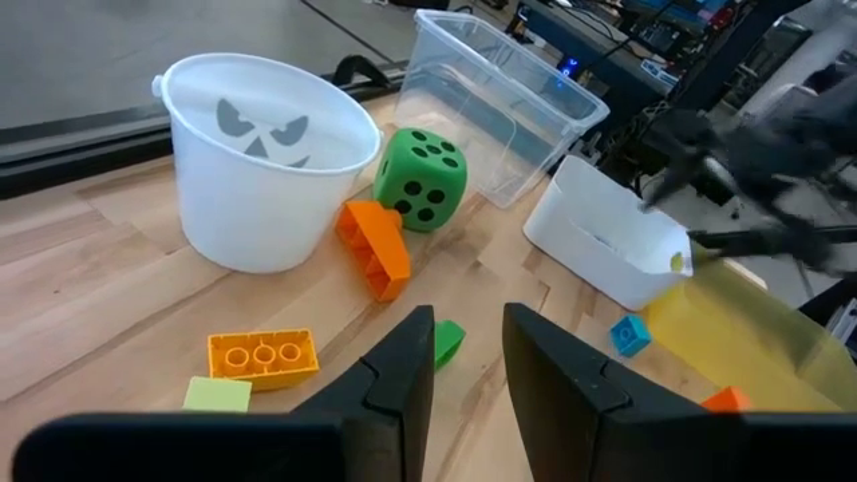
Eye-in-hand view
Which direction, right or left as seen by the camera, moves the pale green block at x=216, y=394 horizontally farther from the green die at x=421, y=178? left
The pale green block at x=216, y=394 never gets reached by a sideways scan starting at the image centre if the scan goes which way, left or right? right
Measuring in pixels up from the bottom edge of the photo, is the pale green block at x=216, y=394 at a greater height than the orange block at x=367, y=222? no
Suppose the image is rotated 180 degrees. Which of the green die at x=421, y=178 or the pale green block at x=216, y=394 would end up nearer the top edge? the pale green block
